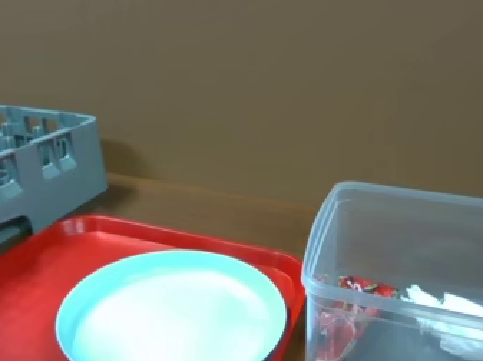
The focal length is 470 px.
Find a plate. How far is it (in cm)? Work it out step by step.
Location: (171, 320)
Opposite edges: (56, 325), (284, 325)
Span in pixels = 284 − 56 = 228 px
Physical span ≈ 18.1 cm
Depth = focal length × physical span ÷ span in pixels = 470 × 18.1 ÷ 228 = 37.3 cm
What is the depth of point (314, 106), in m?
0.58
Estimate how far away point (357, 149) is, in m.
0.59
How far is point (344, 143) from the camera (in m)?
0.59
